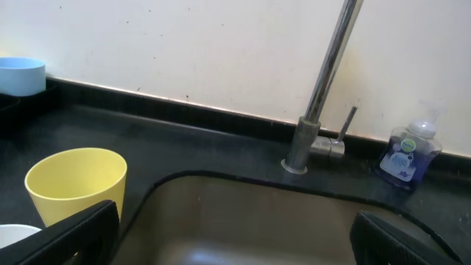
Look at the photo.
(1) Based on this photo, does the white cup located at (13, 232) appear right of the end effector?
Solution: nope
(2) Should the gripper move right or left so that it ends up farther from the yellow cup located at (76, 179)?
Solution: right
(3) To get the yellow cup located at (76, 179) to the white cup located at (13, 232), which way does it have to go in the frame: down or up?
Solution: down
